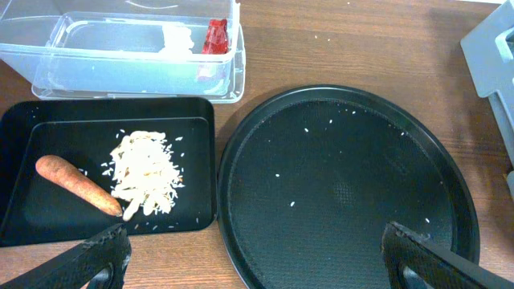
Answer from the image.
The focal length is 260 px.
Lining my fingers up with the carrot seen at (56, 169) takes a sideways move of 9.7 in to the left.
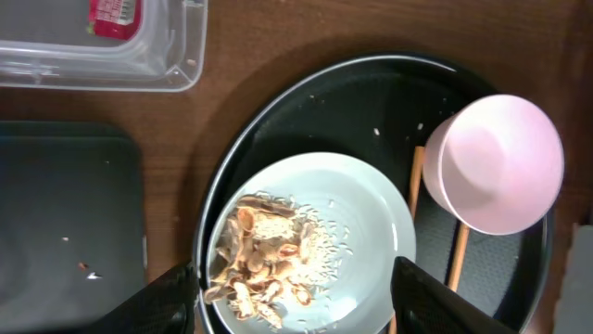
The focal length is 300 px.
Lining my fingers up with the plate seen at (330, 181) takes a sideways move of 1.2 in to the right.
